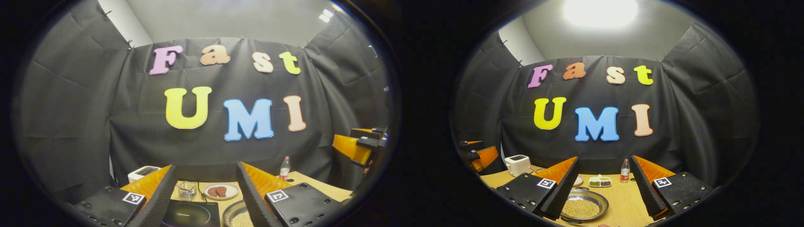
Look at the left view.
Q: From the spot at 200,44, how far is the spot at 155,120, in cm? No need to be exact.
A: 91 cm
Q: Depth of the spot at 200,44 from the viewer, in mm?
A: 1064 mm
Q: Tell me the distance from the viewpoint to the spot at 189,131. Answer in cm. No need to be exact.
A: 83 cm
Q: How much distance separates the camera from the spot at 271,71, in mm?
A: 910 mm
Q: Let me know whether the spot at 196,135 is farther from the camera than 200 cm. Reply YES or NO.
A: NO
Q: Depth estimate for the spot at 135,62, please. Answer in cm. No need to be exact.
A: 105 cm
